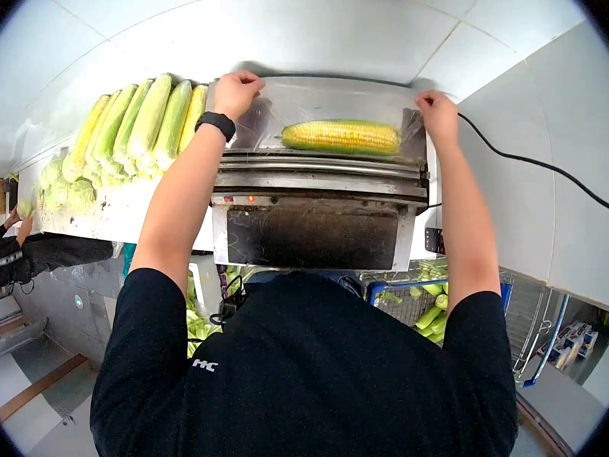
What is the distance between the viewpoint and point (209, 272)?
1.291m

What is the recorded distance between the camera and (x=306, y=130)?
396mm

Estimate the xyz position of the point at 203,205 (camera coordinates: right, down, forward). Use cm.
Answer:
(-14.8, -3.4, 31.7)

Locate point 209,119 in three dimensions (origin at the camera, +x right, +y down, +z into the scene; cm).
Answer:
(-15.1, -17.5, 32.1)

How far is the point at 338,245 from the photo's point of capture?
1.698 feet

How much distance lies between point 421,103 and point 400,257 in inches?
13.87

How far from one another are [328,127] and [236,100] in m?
0.169

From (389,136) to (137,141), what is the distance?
488 millimetres

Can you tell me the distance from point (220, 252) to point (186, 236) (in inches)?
10.17

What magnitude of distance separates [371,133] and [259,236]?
1.040 feet

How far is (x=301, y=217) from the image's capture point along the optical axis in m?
0.508

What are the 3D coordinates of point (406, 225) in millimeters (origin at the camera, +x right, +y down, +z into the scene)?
(240, -6, 510)

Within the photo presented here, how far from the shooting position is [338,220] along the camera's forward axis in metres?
0.510

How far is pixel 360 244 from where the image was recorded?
0.517 meters

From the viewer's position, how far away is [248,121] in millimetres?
465

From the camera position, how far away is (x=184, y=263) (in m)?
0.278

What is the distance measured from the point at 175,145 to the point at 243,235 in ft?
0.836

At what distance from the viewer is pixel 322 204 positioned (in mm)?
506
